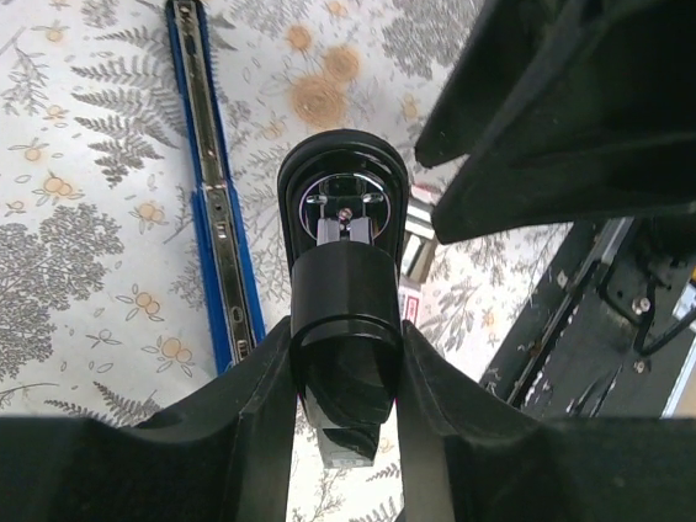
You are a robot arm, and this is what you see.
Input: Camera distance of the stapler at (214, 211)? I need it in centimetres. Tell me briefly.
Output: Approximately 31.5 centimetres.
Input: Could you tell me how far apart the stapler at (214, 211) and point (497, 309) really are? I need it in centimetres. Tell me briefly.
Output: Roughly 23.1 centimetres in a straight line.
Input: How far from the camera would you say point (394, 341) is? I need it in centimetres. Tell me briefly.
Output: Maybe 11.9 centimetres.
